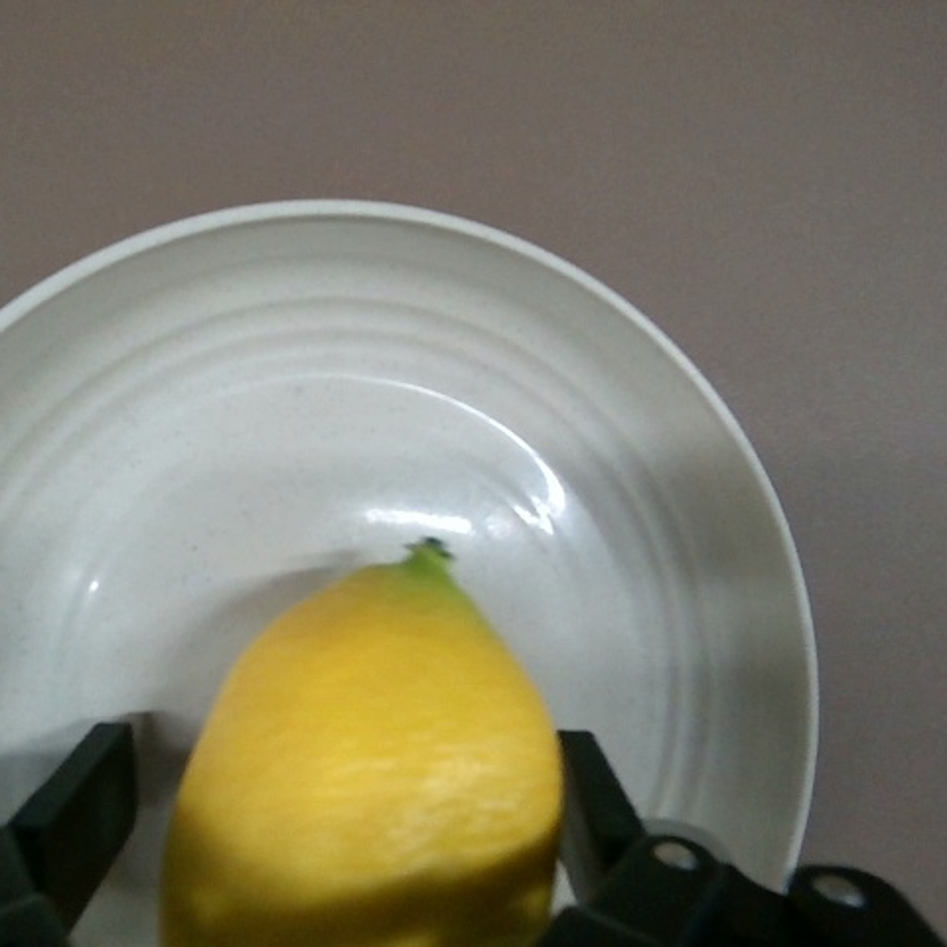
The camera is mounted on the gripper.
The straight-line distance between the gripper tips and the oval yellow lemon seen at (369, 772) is 0.056 meters.
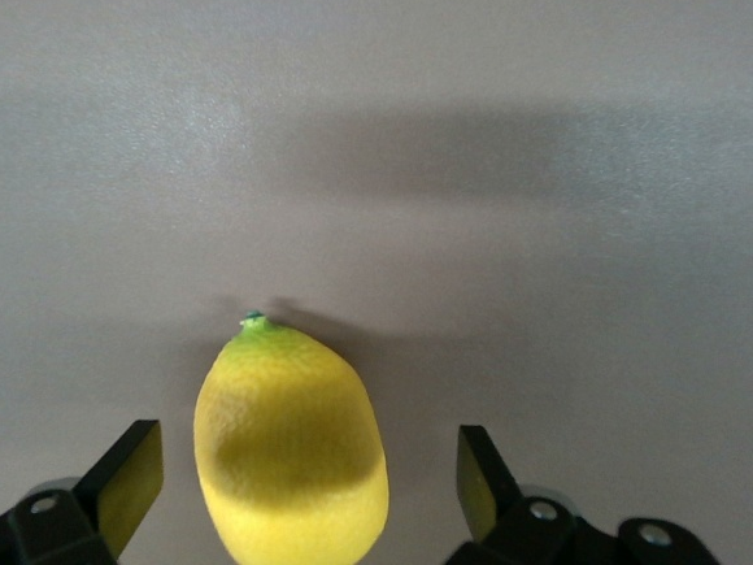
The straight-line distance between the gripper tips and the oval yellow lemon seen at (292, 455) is 0.018 meters.
